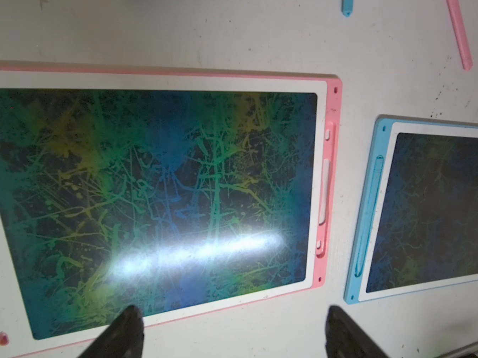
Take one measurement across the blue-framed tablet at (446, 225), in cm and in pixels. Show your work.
Real size ≈ 18.8 cm
Edges: (436, 286), (465, 125)
Size in pixels = √((465 - 436)² + (286 - 125)²) = 164 px
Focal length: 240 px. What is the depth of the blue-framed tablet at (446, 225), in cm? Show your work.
Distance from the camera = focal length × real size / size in pixels = 240 × 18.8 / 164 = 27.5 cm
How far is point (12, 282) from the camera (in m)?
0.17
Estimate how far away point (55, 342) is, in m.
0.18
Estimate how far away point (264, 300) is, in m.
0.23
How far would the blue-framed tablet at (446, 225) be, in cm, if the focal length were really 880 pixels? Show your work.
Distance from the camera = focal length × real size / size in pixels = 880 × 18.8 / 164 = 100.9 cm
